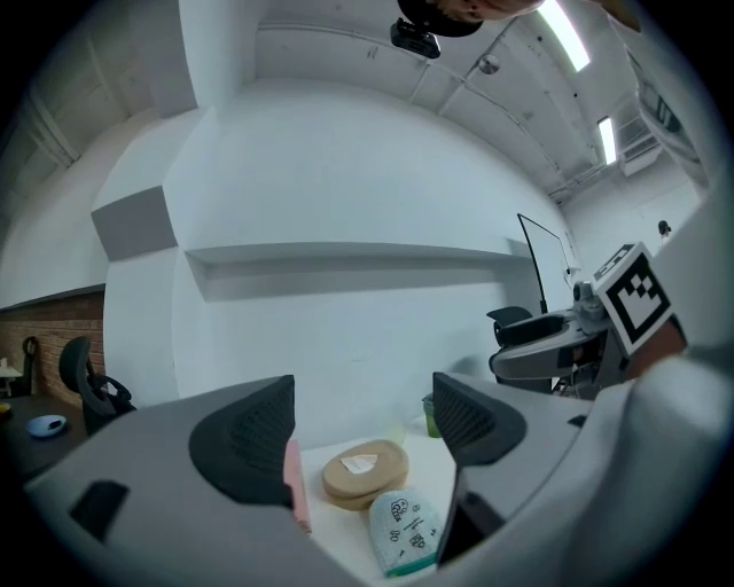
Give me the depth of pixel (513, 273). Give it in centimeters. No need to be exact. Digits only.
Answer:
117
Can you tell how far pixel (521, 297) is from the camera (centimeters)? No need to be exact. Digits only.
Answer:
115
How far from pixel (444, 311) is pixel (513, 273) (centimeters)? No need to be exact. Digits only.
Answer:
90
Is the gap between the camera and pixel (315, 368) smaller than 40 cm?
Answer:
no
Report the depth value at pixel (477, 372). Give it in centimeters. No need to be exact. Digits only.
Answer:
85
